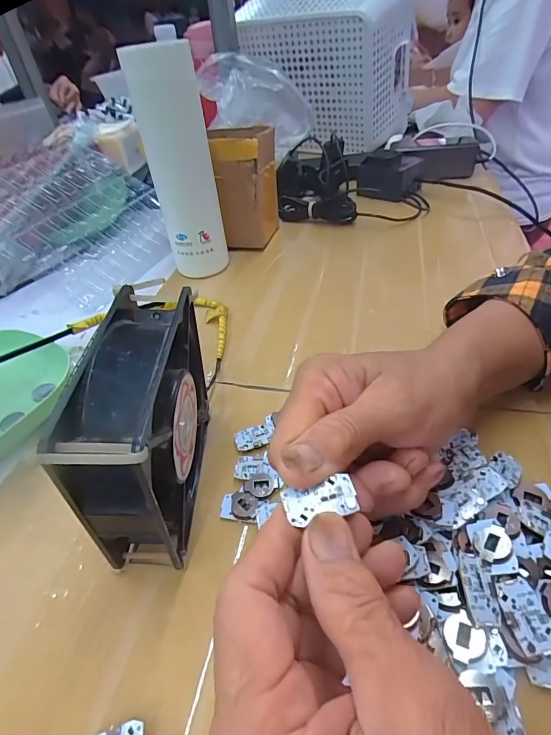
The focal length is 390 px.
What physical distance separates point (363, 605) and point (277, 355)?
0.817 ft

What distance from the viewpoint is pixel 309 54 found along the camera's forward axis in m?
0.665

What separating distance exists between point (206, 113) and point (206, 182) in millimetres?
210

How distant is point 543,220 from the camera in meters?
0.909

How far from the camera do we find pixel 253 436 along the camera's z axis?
0.931ft

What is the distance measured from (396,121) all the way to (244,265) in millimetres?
532

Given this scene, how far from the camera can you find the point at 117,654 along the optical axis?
199mm

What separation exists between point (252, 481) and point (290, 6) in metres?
0.780

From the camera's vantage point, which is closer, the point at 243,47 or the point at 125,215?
the point at 125,215

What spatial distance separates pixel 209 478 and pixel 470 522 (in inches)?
6.36

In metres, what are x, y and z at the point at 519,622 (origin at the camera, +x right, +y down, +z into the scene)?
(0.112, 0.117, 0.181)

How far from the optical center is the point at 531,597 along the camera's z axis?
0.187 m

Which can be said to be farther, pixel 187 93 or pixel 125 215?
pixel 125 215

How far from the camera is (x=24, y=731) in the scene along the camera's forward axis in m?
0.181

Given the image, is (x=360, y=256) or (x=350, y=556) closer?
(x=350, y=556)

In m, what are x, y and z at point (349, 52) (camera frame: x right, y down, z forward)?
(0.120, -0.510, 0.637)

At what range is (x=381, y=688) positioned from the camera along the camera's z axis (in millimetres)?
101

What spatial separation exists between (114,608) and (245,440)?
0.124 metres

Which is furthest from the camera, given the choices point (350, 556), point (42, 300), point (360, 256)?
point (360, 256)

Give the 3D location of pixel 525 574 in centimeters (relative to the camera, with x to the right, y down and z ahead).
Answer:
(12.4, 10.2, 19.5)

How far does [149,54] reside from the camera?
1.026 feet

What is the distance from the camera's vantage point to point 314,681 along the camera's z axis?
134 mm

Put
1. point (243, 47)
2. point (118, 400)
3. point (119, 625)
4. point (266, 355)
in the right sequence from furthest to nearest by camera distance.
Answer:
point (243, 47), point (266, 355), point (119, 625), point (118, 400)
